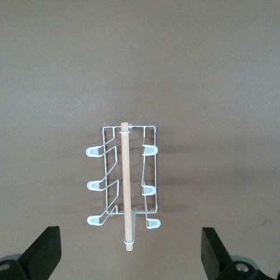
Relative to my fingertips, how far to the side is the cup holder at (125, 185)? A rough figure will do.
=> Left: 28mm.
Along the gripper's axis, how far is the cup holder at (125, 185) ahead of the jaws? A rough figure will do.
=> ~281mm.
